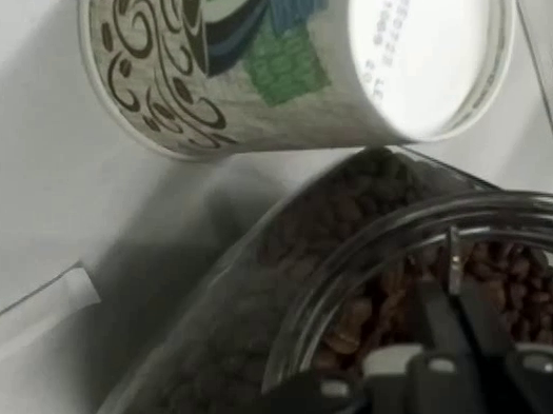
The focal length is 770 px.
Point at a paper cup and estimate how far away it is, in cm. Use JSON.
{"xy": [297, 20], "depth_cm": 18.5}
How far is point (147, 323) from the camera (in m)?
0.284
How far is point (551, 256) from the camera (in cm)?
26.3
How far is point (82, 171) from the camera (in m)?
0.257
